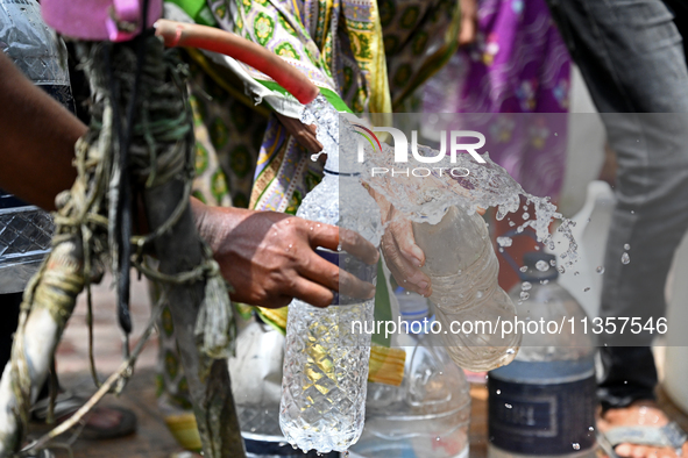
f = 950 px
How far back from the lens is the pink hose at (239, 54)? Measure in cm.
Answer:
Its depth is about 85.3 cm.
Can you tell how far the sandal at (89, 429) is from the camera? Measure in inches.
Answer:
That's 58.4 in.
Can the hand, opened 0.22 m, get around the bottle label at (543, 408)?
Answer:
yes
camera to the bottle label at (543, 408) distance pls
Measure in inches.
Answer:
It's roughly 49.1 in from the lens.
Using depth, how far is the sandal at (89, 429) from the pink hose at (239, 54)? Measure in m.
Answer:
Looks like 0.843 m.
